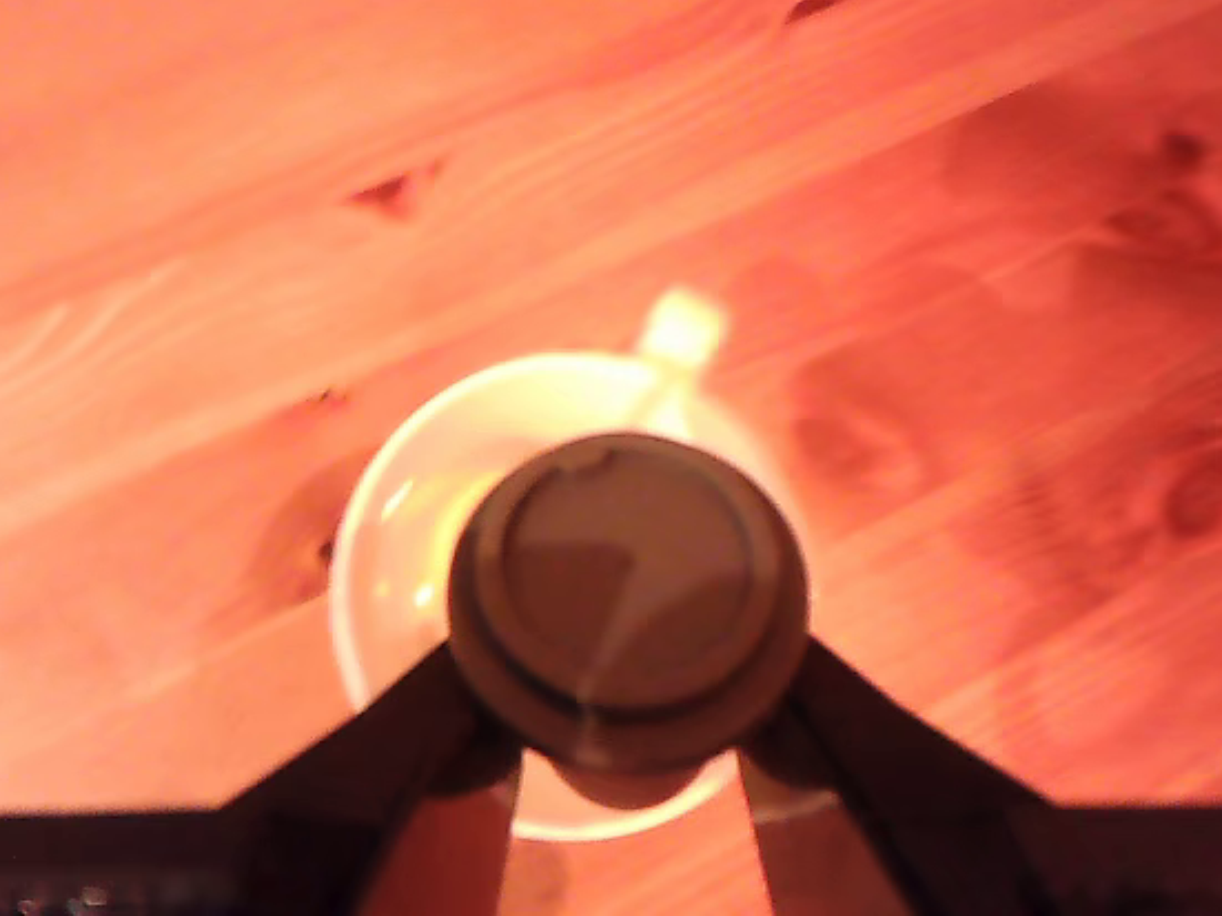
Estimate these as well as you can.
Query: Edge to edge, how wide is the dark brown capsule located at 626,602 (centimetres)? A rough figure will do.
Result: 3 cm
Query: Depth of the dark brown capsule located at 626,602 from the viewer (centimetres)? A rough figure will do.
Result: 9 cm
